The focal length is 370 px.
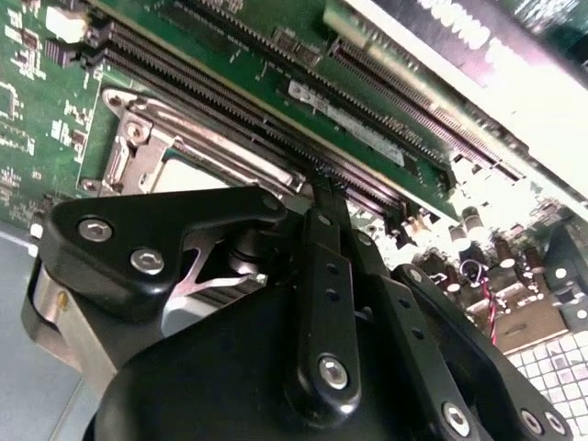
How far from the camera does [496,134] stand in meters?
0.06

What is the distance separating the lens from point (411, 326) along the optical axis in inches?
3.25

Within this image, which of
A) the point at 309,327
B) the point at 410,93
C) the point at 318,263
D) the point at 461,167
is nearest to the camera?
the point at 309,327

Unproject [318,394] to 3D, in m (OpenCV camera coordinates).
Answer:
(0.004, 0.028, 0.058)

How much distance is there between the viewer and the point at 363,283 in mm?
101

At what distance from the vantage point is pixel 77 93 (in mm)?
144

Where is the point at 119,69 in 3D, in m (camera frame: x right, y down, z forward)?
(-0.062, -0.053, 0.129)

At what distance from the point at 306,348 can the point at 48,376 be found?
17.8cm

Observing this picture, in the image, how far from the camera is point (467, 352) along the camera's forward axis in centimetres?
9.3

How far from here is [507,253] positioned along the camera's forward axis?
6.64 inches

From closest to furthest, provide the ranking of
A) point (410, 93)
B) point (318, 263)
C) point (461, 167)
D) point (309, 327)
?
point (309, 327) → point (318, 263) → point (410, 93) → point (461, 167)

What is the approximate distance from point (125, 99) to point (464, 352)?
0.14m

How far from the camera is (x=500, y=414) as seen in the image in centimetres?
7.7

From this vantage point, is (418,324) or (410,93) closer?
(418,324)

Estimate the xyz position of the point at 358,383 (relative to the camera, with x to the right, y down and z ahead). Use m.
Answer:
(0.011, 0.029, 0.063)

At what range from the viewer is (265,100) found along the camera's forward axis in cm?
10.3

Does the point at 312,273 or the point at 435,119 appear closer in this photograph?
the point at 312,273

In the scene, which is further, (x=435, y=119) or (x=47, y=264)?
(x=435, y=119)

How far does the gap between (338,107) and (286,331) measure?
8.3cm

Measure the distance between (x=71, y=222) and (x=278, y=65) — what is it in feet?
0.27

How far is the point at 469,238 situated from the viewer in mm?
165

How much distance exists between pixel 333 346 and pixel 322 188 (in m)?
0.09

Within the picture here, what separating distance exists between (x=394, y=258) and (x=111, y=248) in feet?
0.49
